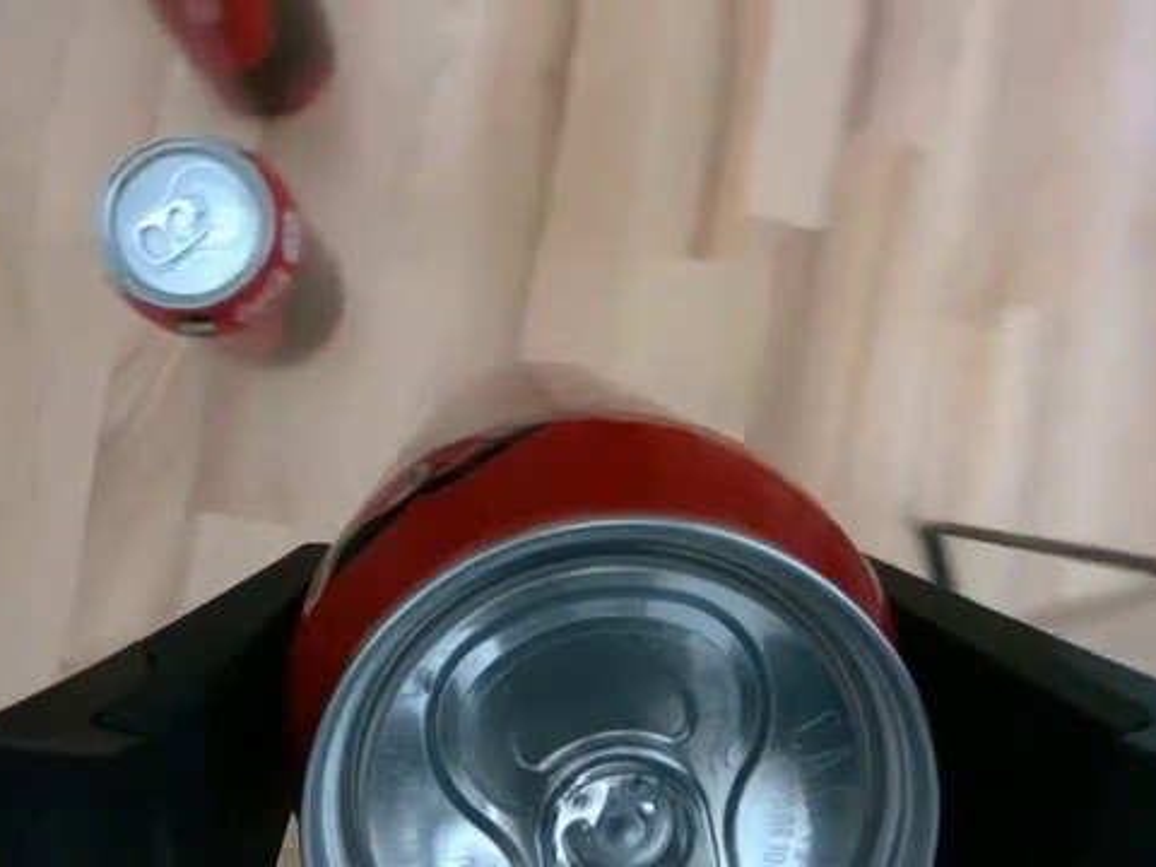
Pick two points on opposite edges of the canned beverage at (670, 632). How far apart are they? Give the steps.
Real size ≈ 5.8 cm
Edges: (297, 632), (885, 632)
Size in the image = 885 - 297 = 588 px
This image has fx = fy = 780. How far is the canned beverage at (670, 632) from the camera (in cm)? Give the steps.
Depth = focal length × real size / size in the image = 780 × 5.8 / 588 = 7.7 cm
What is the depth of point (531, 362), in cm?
37.0
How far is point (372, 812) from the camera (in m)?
0.072
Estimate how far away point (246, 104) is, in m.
0.348
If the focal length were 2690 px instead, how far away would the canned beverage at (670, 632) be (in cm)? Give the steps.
Depth = focal length × real size / size in the image = 2690 × 5.8 / 588 = 26.5 cm
